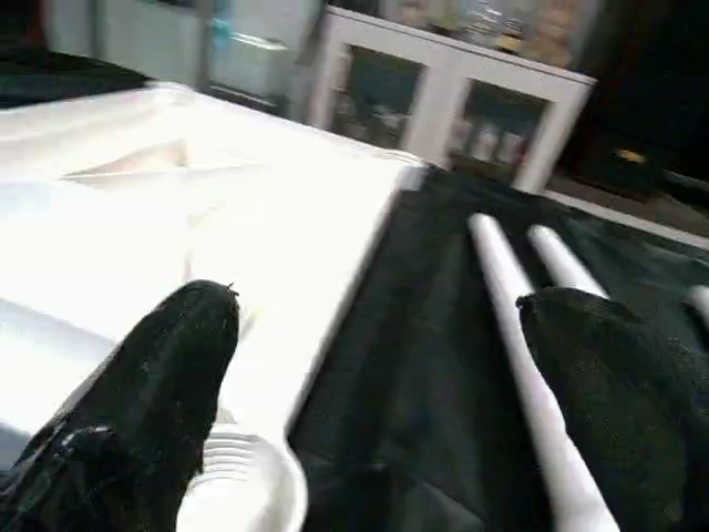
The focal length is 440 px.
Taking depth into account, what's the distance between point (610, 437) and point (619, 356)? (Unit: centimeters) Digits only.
1.4

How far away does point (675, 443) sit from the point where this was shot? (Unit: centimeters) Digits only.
6.3

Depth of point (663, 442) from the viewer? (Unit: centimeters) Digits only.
6.5

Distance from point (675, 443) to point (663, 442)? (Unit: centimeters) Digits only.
0.2

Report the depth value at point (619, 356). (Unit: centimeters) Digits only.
7.3

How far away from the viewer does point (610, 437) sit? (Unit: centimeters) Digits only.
7.4

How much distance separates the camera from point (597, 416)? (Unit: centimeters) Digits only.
7.7

